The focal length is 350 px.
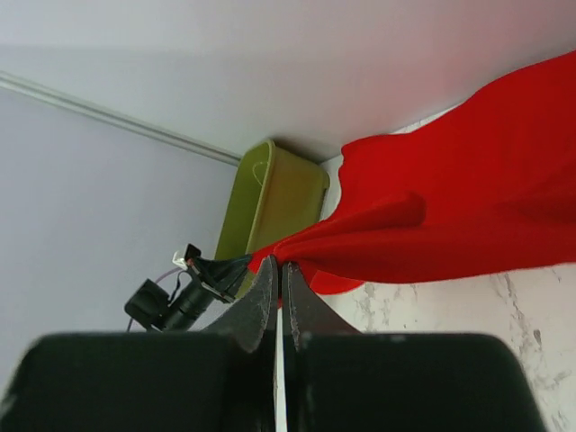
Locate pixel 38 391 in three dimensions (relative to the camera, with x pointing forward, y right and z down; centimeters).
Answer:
(3.1, -2.2, 1.5)

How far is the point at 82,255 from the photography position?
33.29 inches

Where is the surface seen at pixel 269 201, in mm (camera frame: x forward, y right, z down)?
(750, -36, -34)

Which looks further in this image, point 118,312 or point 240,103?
point 118,312

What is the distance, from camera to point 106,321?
0.858 meters

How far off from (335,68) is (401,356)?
54.4cm

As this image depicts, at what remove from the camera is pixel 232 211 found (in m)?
0.990

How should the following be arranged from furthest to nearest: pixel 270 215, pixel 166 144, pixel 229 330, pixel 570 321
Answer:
1. pixel 166 144
2. pixel 270 215
3. pixel 570 321
4. pixel 229 330

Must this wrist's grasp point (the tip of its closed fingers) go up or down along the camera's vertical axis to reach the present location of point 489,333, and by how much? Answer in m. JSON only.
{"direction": "down", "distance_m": 0.114}

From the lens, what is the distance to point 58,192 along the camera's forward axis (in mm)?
833

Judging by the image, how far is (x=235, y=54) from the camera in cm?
53.6

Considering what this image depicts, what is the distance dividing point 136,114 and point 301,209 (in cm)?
45.9

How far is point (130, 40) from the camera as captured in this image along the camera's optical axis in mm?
551

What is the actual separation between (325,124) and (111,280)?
639 mm

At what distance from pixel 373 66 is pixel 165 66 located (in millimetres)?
356

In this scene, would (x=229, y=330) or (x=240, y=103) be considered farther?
(x=240, y=103)

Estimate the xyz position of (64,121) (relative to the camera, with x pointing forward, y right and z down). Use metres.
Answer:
(0.844, -0.539, -0.233)

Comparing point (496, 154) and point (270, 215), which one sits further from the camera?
point (270, 215)

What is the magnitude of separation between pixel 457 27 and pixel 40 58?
0.717 m

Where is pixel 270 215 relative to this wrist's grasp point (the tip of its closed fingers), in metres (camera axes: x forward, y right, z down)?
(0.603, -0.032, -0.024)

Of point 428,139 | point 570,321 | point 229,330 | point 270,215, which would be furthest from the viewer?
point 270,215

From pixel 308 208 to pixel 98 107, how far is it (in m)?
0.563

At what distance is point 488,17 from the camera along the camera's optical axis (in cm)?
37.5

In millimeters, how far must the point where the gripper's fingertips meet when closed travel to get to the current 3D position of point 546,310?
346

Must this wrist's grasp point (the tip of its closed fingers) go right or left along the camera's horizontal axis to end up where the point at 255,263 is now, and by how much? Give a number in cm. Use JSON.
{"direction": "left", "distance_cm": 5.4}

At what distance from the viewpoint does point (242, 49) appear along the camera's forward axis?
20.55 inches

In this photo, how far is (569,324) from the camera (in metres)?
0.335
